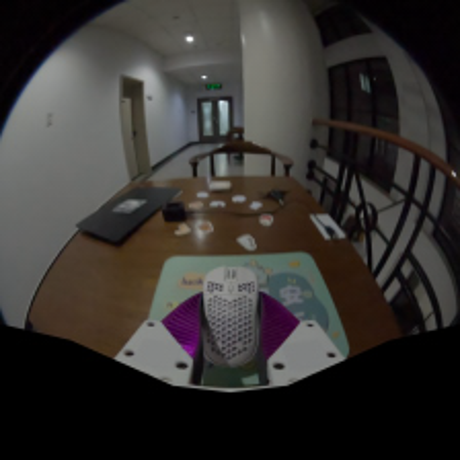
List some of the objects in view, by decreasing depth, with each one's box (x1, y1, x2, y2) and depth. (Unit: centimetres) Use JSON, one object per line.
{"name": "wooden chair", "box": [189, 127, 294, 177], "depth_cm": 127.5}
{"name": "small paper sticker", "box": [259, 214, 273, 226], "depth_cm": 41.9}
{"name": "black power adapter", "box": [162, 201, 187, 222], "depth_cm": 41.5}
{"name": "black laptop", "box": [76, 187, 181, 244], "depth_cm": 41.0}
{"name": "small paper sticker", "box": [197, 222, 214, 234], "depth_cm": 40.2}
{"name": "small paper sticker", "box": [175, 224, 191, 236], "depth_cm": 39.5}
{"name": "small paper sticker", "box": [236, 234, 257, 251], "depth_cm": 35.6}
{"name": "green mouse pad", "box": [150, 253, 349, 388], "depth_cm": 26.8}

